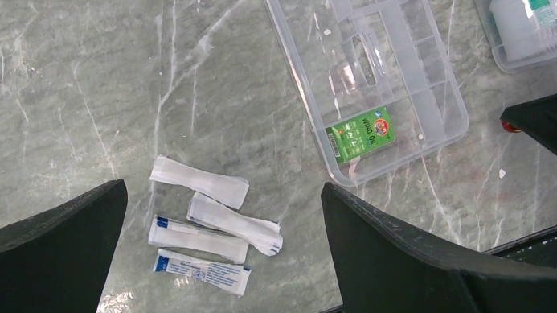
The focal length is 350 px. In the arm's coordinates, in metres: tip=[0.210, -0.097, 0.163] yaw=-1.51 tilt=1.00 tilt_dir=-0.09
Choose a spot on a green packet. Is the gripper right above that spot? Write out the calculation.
Green packet: at (362, 133)
Going straight down, the gripper lands at: (190, 185)
Error right in the image ≈ 0.151 m
Error up in the image ≈ 0.047 m
Image right, in the arm's axes = (cos(yaw), sin(yaw)) = (cos(-1.51), sin(-1.51)) = (0.061, -0.998)
Image up, in the arm's axes = (-sin(yaw), cos(yaw)) = (0.998, 0.061)
Move = error right * image right + error up * image up = 0.151 * (0.061, -0.998) + 0.047 * (0.998, 0.061) = (0.056, -0.148) m
New position = tip + move = (0.210, -0.097) + (0.056, -0.148) = (0.266, -0.245) m
Length of the move = sqrt(0.056^2 + (-0.148)^2) = 0.158 m
Lined up (within 0.02 m)? 0.158 >= 0.02, so no
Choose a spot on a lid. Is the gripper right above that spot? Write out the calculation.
Lid: at (347, 5)
Going straight down, the gripper lands at: (190, 185)
Error right in the image ≈ 0.151 m
Error up in the image ≈ 0.178 m
Image right, in the arm's axes = (cos(yaw), sin(yaw)) = (cos(-1.51), sin(-1.51)) = (0.061, -0.998)
Image up, in the arm's axes = (-sin(yaw), cos(yaw)) = (0.998, 0.061)
Move = error right * image right + error up * image up = 0.151 * (0.061, -0.998) + 0.178 * (0.998, 0.061) = (0.187, -0.140) m
New position = tip + move = (0.210, -0.097) + (0.187, -0.140) = (0.397, -0.237) m
Length of the move = sqrt(0.187^2 + (-0.140)^2) = 0.234 m
Lined up (within 0.02 m)? 0.234 >= 0.02, so no
